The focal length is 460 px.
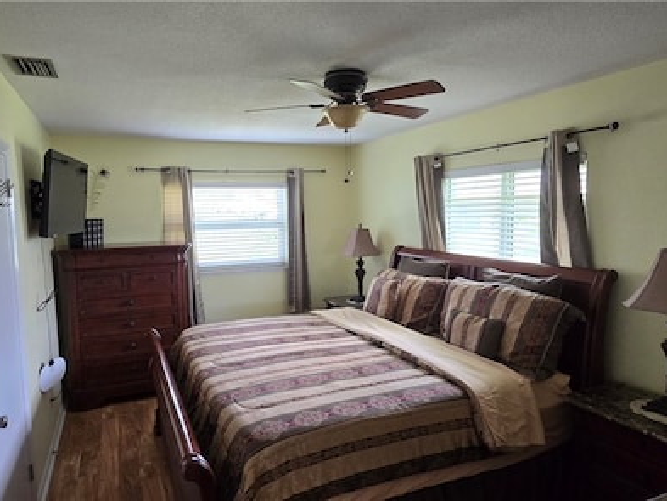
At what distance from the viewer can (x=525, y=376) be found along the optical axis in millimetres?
2451

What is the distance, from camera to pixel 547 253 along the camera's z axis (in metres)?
2.91

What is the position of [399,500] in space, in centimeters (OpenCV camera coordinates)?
(27, 104, 193)

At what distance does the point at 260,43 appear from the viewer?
1859 millimetres

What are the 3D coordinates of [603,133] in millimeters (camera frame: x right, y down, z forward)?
(1479, -645, 2627)

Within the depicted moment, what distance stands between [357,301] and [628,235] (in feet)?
7.81

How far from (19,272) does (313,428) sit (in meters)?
1.68

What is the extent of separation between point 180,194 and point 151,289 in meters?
0.98

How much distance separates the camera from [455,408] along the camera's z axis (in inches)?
83.3

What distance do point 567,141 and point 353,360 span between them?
69.7 inches

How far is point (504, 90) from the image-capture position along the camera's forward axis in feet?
9.21

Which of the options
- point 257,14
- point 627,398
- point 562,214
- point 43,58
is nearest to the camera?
point 257,14

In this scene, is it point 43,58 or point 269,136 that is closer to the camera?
point 43,58

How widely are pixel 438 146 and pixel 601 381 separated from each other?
2.04m

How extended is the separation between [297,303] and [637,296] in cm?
317

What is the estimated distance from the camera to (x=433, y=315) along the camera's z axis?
125 inches

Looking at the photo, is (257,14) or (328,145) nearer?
(257,14)

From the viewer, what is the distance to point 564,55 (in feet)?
7.13

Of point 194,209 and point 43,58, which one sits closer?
point 43,58

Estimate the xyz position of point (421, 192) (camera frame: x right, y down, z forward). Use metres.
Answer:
(0.73, -0.48, 3.88)

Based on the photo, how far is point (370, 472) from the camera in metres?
1.88

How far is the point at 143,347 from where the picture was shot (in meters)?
3.78

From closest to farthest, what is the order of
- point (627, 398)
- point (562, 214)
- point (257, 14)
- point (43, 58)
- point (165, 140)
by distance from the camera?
point (257, 14)
point (43, 58)
point (627, 398)
point (562, 214)
point (165, 140)
